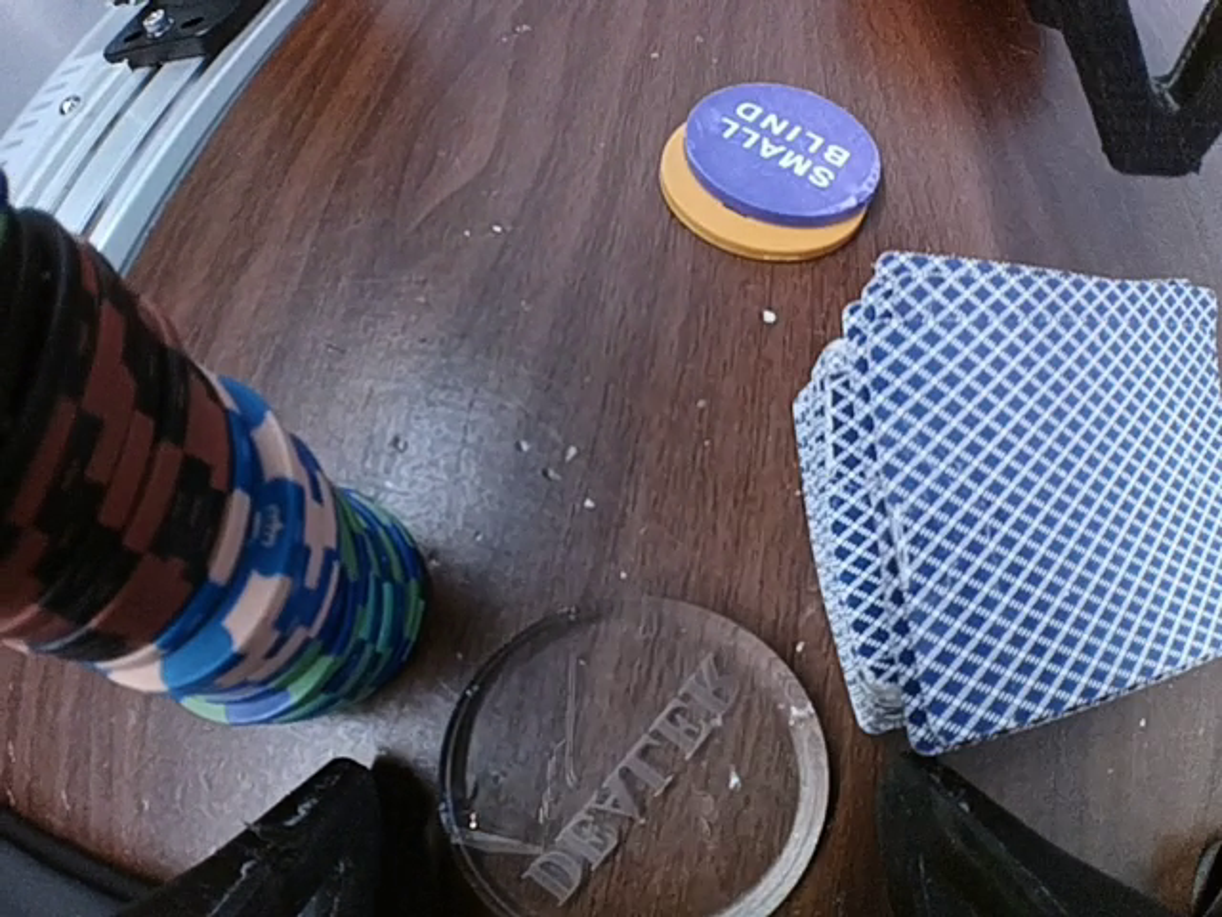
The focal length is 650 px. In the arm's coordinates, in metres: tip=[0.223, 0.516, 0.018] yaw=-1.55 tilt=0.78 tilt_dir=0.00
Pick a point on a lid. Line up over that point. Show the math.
Lid: at (634, 755)
Going straight down, the gripper lands at: (630, 798)
Error right in the picture ≈ 0.000 m
Error up in the picture ≈ 0.007 m
Picture right, in the arm's axes = (cos(yaw), sin(yaw)) = (cos(-1.55), sin(-1.55)) = (0.021, -1.000)
Picture up, in the arm's axes = (-sin(yaw), cos(yaw)) = (1.000, 0.021)
Move = error right · picture right + error up · picture up = 0.000 · (0.021, -1.000) + 0.007 · (1.000, 0.021) = (0.007, 0.000) m
New position = tip + move = (0.223, 0.516) + (0.007, 0.000) = (0.230, 0.516) m
Length of the move = √(0.007² + 0.000²) = 0.007 m
Lined up to begin with (within 0.02 m)? 0.007 < 0.02, so yes
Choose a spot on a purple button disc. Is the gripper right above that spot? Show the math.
Purple button disc: at (778, 153)
Going straight down, the gripper lands at: (630, 798)
Error right in the picture ≈ 0.035 m
Error up in the picture ≈ 0.128 m
Picture right, in the arm's axes = (cos(yaw), sin(yaw)) = (cos(-1.55), sin(-1.55)) = (0.021, -1.000)
Picture up, in the arm's axes = (-sin(yaw), cos(yaw)) = (1.000, 0.021)
Move = error right · picture right + error up · picture up = 0.035 · (0.021, -1.000) + 0.128 · (1.000, 0.021) = (0.129, -0.032) m
New position = tip + move = (0.223, 0.516) + (0.129, -0.032) = (0.352, 0.484) m
Length of the move = √(0.129² + (-0.032)²) = 0.133 m
Lined up (within 0.02 m)? 0.133 ≥ 0.02, so no
